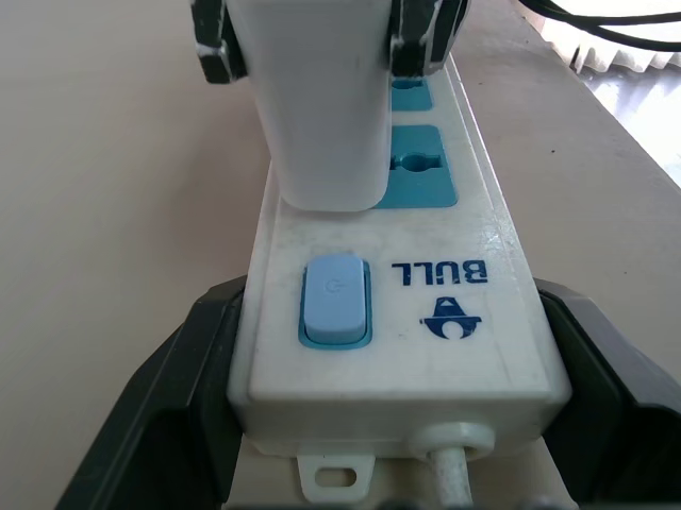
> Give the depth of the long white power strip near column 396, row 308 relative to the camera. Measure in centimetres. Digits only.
7.7
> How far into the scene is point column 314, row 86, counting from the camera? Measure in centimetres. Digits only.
6.9
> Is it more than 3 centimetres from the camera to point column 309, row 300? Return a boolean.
True
